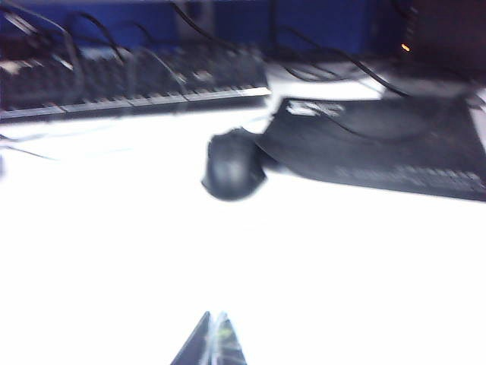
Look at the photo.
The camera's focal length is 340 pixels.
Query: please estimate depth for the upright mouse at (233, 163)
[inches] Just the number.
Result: 13
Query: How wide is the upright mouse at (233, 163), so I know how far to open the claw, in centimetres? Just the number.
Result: 5
